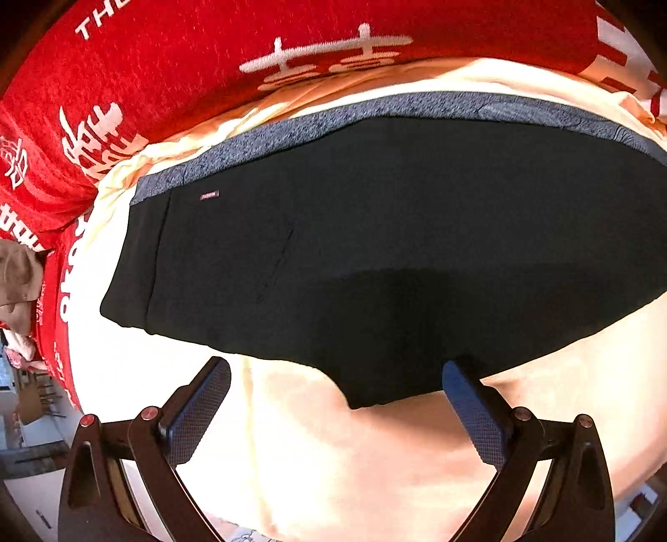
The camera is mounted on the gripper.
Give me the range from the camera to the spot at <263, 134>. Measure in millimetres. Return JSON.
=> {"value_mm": 220}
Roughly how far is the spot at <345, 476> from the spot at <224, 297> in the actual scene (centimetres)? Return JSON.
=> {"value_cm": 16.8}
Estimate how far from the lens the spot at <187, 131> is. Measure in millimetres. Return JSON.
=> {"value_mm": 262}
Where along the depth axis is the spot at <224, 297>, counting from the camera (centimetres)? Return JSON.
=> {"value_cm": 20.1}
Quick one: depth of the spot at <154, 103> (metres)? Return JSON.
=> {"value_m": 0.194}
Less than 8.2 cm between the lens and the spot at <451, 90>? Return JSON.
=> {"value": false}
